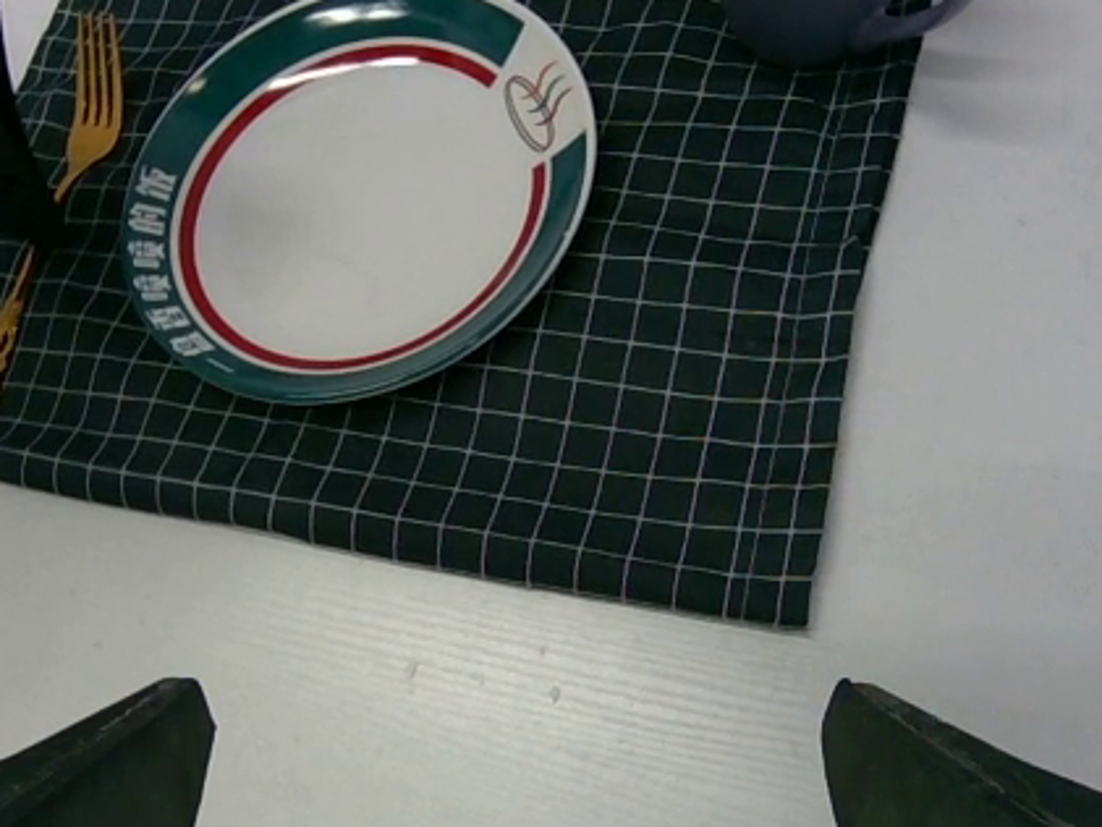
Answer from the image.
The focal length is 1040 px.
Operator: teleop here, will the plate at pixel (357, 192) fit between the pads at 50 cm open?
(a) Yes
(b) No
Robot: (a)
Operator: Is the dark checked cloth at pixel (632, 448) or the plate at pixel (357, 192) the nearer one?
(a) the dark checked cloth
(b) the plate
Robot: (a)
